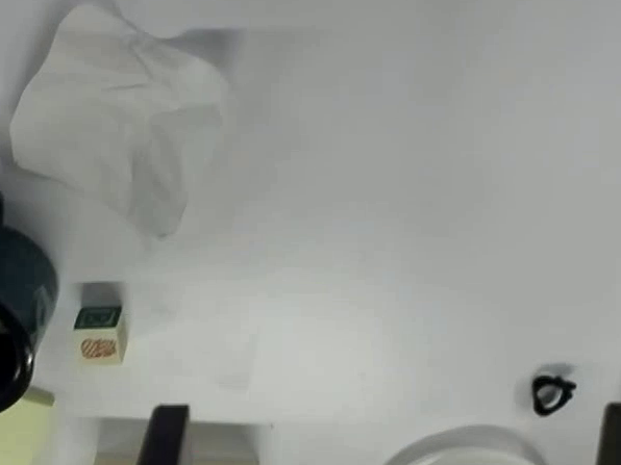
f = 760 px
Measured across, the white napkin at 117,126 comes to 4 in.
